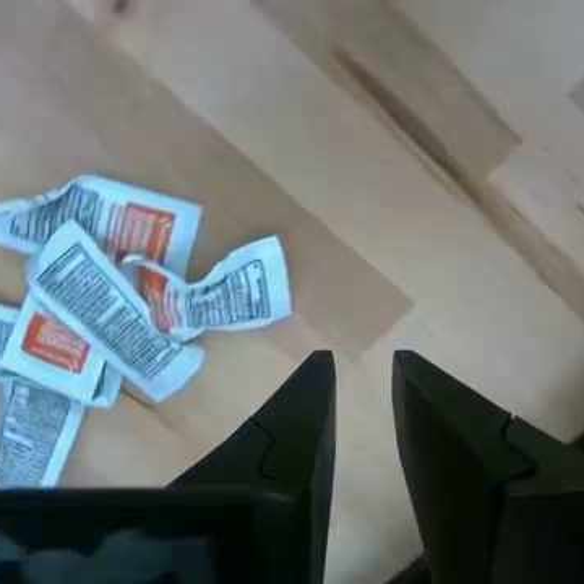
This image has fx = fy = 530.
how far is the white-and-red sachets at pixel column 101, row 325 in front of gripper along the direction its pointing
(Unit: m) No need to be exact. 0.06 m
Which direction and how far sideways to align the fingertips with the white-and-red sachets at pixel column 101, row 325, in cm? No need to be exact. Left: 9 cm
